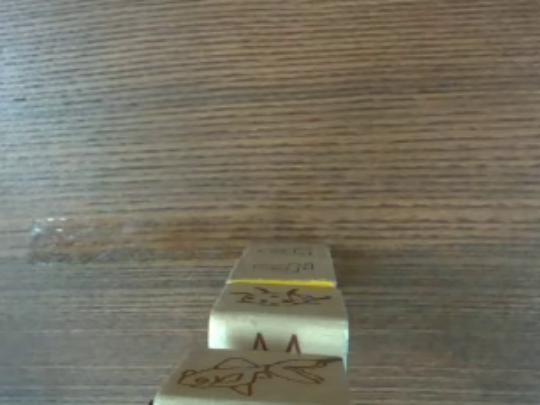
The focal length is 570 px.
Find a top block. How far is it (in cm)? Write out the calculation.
Location: (278, 263)
Endpoints: (236, 265), (333, 265)
Size in the image = 333 - 236 = 97 px
True size ≈ 2.9 cm
Depth = focal length * true size / size in the image = 570 * 2.9 / 97 = 17.0 cm
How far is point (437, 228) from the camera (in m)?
0.206
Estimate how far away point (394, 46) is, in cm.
19.8
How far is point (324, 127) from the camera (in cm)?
20.4
